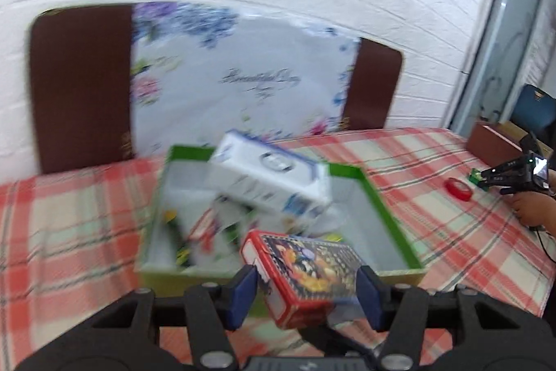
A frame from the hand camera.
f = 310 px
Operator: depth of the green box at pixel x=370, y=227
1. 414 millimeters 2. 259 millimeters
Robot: 1
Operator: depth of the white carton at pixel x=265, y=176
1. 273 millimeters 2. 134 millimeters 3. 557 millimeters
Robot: 1
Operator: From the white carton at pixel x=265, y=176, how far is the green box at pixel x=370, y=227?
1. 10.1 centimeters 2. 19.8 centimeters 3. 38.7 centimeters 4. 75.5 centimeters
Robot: 2
